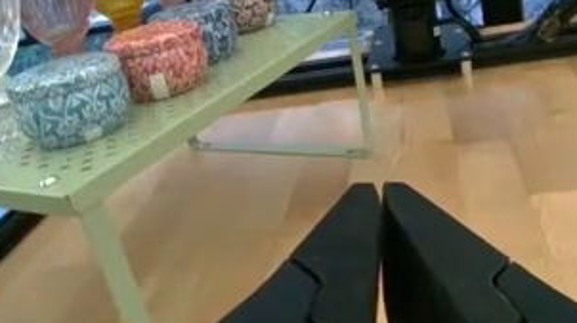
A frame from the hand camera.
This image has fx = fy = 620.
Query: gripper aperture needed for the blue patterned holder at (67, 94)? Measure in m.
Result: about 0.058 meters
